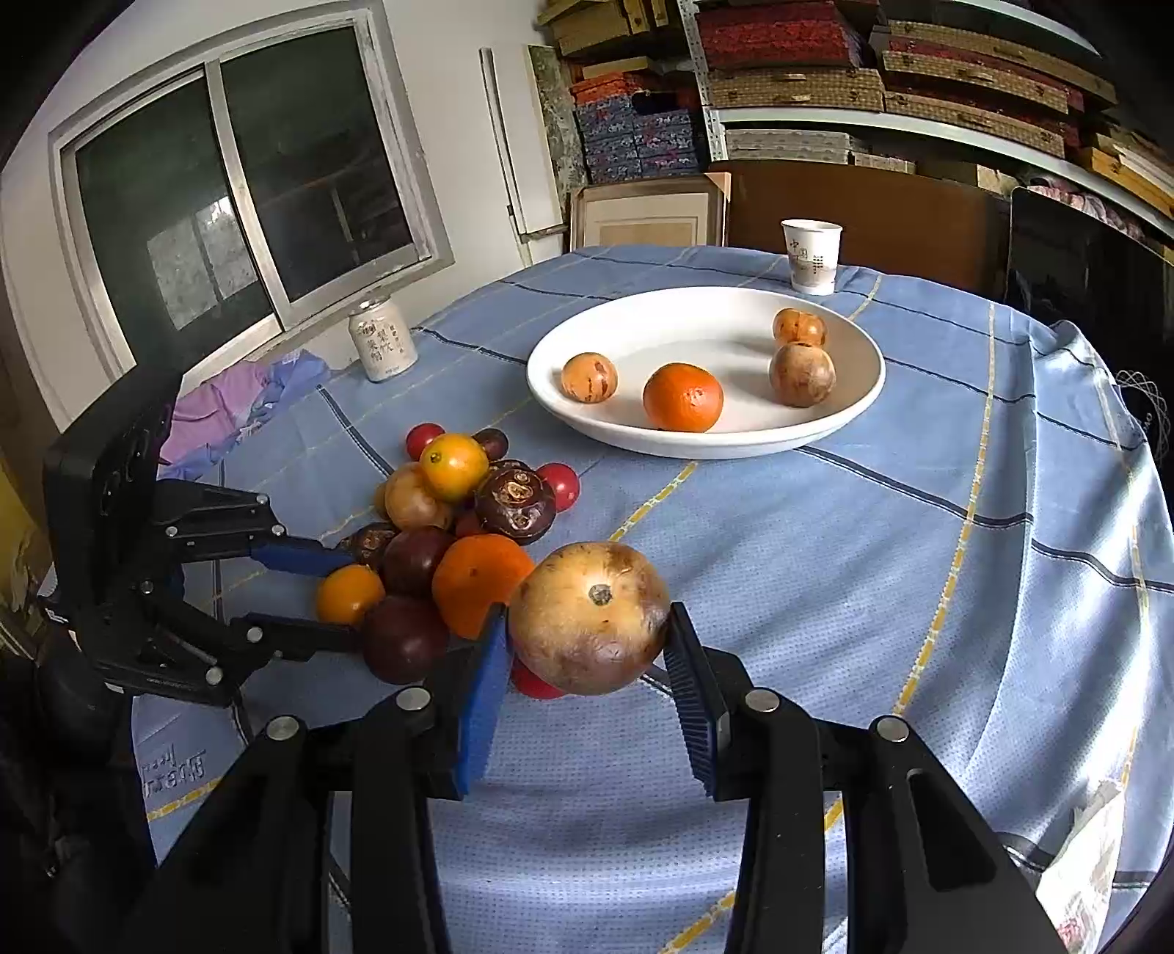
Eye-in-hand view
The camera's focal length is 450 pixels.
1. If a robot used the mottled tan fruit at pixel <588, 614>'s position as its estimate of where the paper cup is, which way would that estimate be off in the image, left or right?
Left
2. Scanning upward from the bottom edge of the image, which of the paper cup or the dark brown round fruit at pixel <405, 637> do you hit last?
The paper cup
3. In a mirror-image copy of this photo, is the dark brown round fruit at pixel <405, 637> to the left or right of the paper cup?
Right
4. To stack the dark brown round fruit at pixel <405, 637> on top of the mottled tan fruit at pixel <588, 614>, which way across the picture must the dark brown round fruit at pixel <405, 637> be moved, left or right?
Right
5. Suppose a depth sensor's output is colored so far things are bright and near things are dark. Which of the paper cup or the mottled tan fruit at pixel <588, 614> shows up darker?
The mottled tan fruit
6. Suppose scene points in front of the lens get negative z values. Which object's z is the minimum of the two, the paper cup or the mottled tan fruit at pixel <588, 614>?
The paper cup
